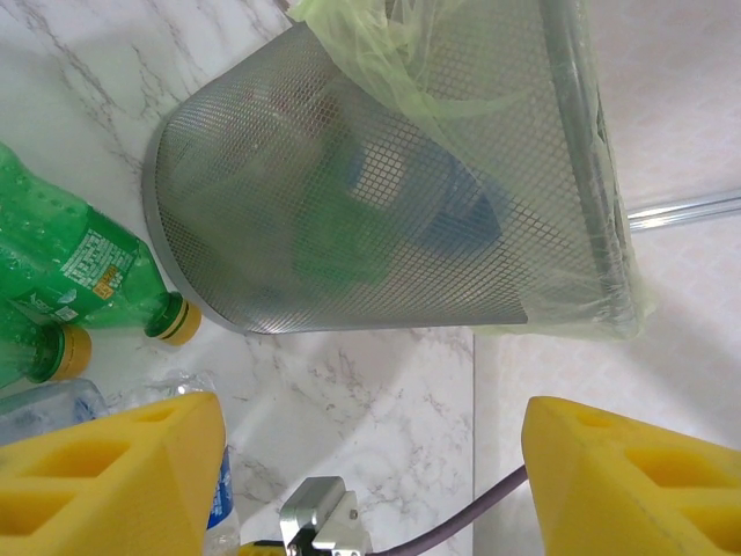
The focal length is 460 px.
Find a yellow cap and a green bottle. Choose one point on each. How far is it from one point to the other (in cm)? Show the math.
Yellow cap: pixel (78, 346), depth ≈ 23.8 cm
Green bottle: pixel (73, 266), depth ≈ 21.7 cm
Difference in the image plane ≈ 4.3 cm
Depth difference = 23.8 - 21.7 = 2.1 cm
Total distance = √(difference in the image plane² + depth difference²) = √(4.3² + 2.1²) = 4.8 cm
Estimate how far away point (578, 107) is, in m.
0.156
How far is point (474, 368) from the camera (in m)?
0.846
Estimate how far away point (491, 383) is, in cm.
88.0
